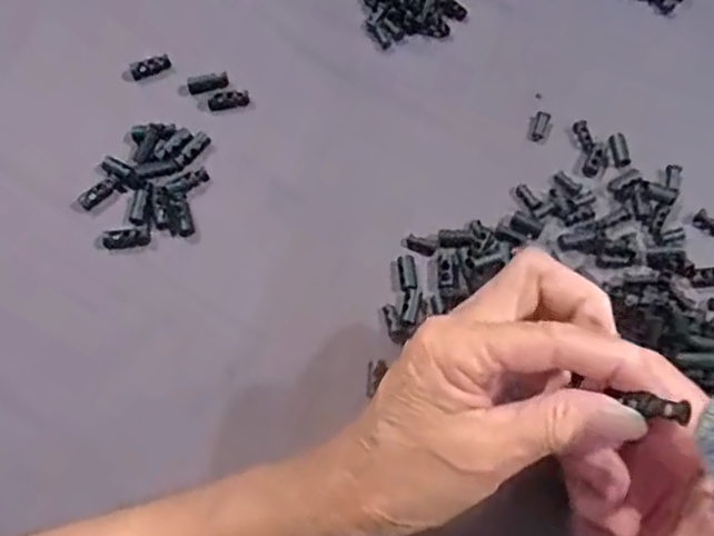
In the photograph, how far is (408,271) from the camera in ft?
1.213

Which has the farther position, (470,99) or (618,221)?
(470,99)

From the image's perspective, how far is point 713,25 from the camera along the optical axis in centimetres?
44.7

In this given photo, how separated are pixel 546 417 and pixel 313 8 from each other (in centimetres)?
31.9

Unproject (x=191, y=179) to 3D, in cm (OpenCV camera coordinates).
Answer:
(-9.4, -5.0, 39.4)

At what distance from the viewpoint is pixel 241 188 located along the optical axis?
39.7 centimetres

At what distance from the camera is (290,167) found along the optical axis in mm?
404

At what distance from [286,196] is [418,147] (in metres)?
0.083

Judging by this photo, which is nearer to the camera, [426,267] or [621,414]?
[621,414]

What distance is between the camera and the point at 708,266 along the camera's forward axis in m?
0.371

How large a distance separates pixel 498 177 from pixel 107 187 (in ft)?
0.728

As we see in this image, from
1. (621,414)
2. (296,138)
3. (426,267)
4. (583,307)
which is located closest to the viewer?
(621,414)

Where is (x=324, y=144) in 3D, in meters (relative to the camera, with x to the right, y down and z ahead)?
(-0.019, -0.073, 0.408)

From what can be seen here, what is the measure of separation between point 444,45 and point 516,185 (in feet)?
0.356

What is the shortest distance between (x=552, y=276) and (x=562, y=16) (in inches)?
9.67

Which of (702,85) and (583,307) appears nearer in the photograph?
(583,307)

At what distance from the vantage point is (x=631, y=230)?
1.244 ft

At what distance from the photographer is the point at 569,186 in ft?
1.286

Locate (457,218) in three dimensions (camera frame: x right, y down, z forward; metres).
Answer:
(0.056, -0.027, 0.384)

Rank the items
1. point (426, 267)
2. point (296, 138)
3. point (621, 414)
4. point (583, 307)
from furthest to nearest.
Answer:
point (296, 138) → point (426, 267) → point (583, 307) → point (621, 414)

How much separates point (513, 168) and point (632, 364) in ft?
0.601

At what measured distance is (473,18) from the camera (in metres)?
0.441

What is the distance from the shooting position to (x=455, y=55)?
432 mm
